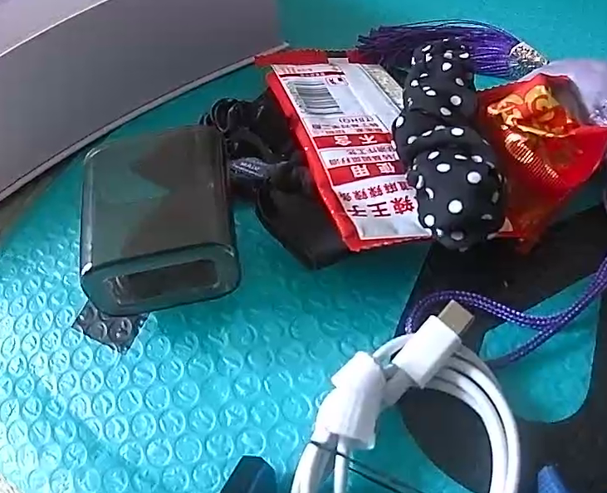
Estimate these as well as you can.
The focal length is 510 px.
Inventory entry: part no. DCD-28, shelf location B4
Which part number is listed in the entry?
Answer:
The part number listed is DCD-28.
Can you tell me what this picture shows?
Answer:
A coiled white cable, a dark translucent block-shaped object with an opening, red snack-style packets, a black polka-dot fabric item and a purple cord and tassel lie on a teal bubble-textured surface, with a pale box-like object at the upper left.
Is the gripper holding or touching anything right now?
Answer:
It isn't clearly holding anything, though what look like its blue tips are at the bottom edge, on either side of a coiled white cable.
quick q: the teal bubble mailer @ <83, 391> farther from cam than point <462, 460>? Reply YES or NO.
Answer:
YES.
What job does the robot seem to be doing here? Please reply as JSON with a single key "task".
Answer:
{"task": "possibly picking up or sorting small items from a cluttered teal surface"}
